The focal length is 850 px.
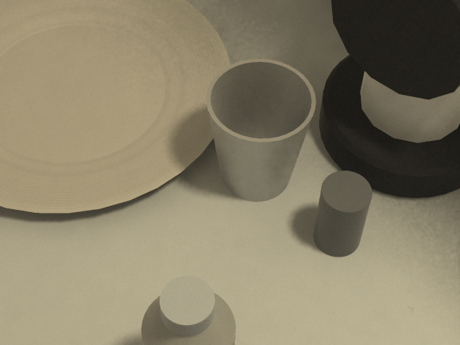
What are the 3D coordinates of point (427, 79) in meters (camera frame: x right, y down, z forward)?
(0.125, -0.059, 0.542)

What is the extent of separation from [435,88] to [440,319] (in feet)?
0.53

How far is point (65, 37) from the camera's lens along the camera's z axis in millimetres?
730

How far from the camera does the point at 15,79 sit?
70.0 cm

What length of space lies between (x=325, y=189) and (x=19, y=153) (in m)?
0.24

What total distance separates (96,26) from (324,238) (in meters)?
0.29

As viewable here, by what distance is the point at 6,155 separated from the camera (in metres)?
0.65

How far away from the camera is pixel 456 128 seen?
637 mm

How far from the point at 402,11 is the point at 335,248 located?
0.572 ft

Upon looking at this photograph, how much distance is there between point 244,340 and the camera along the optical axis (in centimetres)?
57.2

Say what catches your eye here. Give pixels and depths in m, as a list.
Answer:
- cup [259,113]: 0.639 m

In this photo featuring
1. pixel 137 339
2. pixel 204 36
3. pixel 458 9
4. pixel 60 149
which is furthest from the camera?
pixel 204 36

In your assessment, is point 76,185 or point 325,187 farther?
point 76,185

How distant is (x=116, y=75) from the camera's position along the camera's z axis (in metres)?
0.70

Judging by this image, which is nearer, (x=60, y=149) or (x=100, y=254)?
(x=100, y=254)

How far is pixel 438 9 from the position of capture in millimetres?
499

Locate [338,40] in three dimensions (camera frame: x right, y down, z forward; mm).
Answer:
(94, -114, 738)

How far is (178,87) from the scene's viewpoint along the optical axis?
69.3cm
